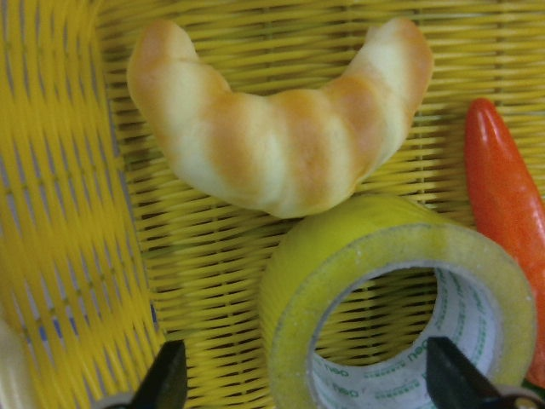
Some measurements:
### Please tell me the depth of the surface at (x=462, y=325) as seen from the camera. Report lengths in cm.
18.2

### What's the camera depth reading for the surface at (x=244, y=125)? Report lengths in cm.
13.9

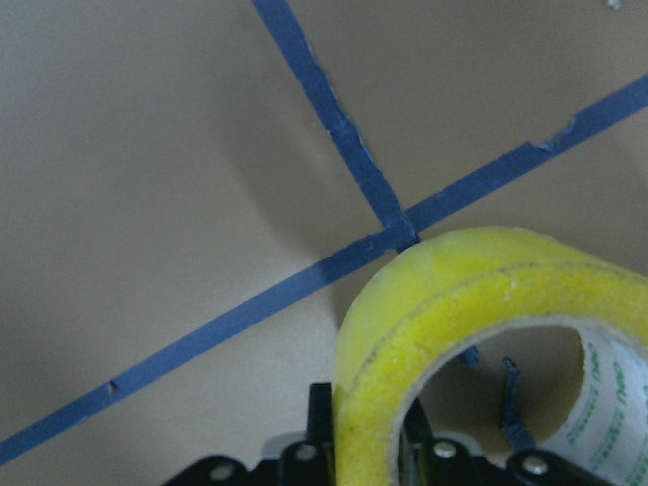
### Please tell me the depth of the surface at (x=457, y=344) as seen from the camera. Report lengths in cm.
11.9

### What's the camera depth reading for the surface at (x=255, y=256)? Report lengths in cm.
18.3

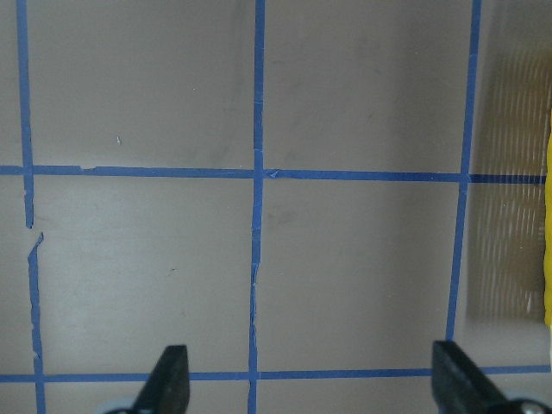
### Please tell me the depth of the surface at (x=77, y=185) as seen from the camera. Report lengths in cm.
42.9

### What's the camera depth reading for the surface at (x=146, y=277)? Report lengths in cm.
45.0

